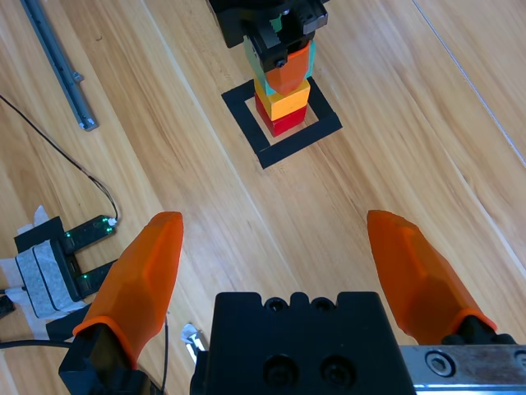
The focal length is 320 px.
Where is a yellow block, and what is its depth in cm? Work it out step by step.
Location: (278, 104)
Opposite edges: (259, 99), (307, 100)
Span in the image = sqrt((307 - 259)^2 + (100 - 99)^2) = 48 px
Physical span: about 4.7 cm
Distance from the camera = focal length * physical span / span in the image = 320 * 4.7 / 48 = 31.3 cm
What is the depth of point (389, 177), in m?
0.36
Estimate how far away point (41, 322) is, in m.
0.34
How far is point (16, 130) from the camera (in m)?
0.38
